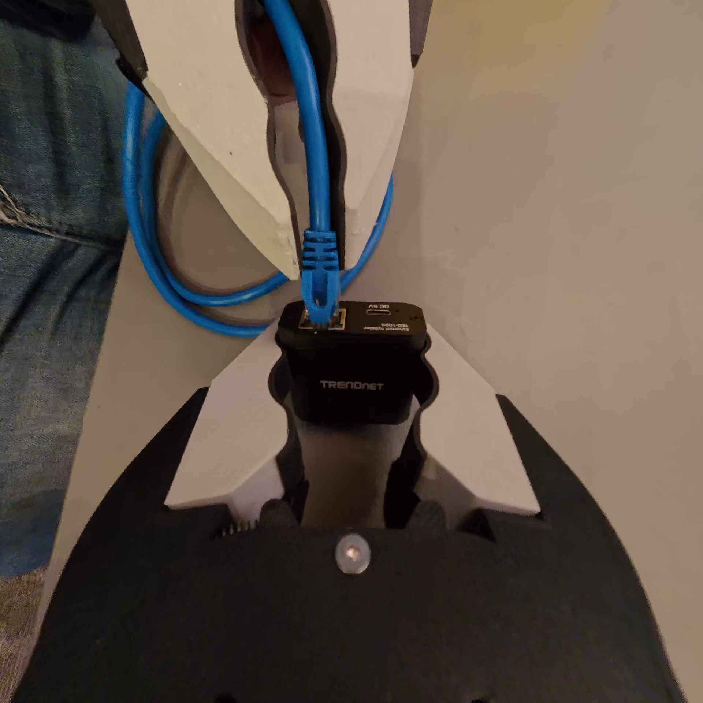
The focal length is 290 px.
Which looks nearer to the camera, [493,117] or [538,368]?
[538,368]

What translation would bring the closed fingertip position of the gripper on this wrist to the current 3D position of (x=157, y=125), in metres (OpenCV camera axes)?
(-0.117, -0.122, 0.025)

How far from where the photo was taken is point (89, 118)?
8.45 inches

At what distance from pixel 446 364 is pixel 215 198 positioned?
16.9cm

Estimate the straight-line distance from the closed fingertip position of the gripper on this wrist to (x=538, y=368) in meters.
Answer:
0.102

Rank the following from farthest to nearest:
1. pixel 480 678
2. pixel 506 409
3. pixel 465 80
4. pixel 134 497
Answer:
pixel 465 80
pixel 506 409
pixel 134 497
pixel 480 678

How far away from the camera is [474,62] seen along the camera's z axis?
8.05 inches

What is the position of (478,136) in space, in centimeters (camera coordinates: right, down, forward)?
(8.2, -13.9, 19.1)

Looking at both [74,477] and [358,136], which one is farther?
[74,477]

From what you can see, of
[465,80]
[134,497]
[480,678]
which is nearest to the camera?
[480,678]

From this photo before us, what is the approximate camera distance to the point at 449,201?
180 mm

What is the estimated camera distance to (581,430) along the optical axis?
15.0 cm

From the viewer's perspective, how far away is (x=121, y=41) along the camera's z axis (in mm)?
63

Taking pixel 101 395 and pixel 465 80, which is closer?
pixel 101 395

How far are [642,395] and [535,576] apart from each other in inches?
6.40

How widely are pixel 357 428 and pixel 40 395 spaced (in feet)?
0.674

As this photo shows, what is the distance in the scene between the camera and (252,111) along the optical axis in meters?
0.072

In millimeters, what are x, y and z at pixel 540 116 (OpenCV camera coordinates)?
(125, -154, 194)

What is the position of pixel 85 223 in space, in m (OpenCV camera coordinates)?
(-0.199, -0.096, 0.221)

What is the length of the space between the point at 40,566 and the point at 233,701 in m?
0.325

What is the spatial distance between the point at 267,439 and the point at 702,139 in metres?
0.317

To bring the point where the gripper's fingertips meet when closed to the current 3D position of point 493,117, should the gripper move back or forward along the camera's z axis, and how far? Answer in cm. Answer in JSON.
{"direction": "forward", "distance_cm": 4.1}

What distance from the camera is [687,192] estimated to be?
18.2cm

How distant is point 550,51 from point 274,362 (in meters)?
0.291

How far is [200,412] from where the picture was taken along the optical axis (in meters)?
0.082

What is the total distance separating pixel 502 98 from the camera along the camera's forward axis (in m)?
0.198

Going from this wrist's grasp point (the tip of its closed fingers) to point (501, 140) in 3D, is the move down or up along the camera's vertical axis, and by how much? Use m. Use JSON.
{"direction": "up", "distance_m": 0.121}
